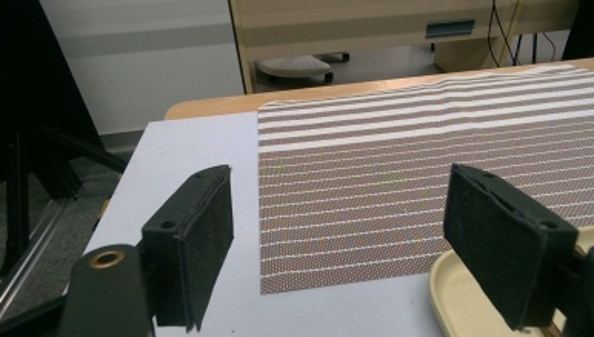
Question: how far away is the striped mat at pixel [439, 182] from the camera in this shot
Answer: 10.7 inches

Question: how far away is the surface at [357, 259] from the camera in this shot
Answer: 8.6 inches

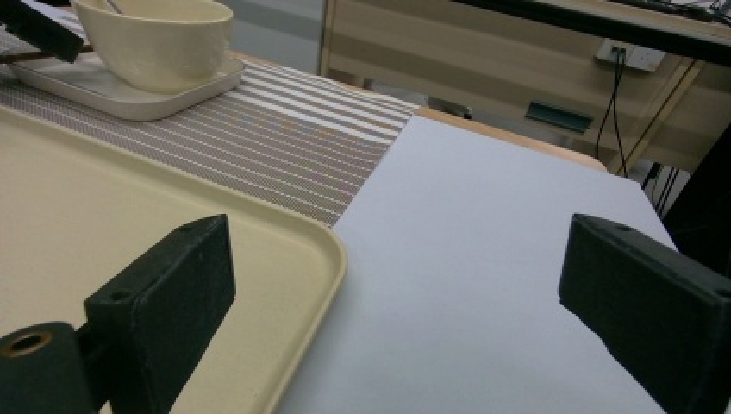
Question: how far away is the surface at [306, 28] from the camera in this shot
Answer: 55.4 inches

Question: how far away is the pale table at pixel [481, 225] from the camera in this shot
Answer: 10.0 inches

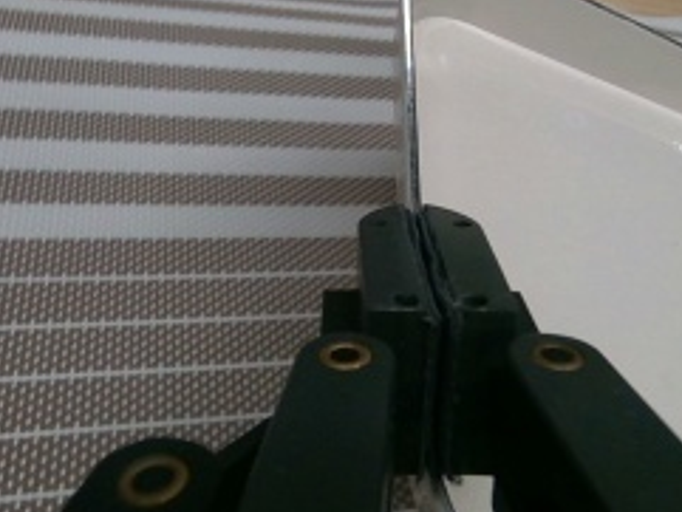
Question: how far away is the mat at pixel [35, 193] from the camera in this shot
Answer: 6.5 inches

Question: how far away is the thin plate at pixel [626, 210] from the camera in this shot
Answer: 7.8 inches

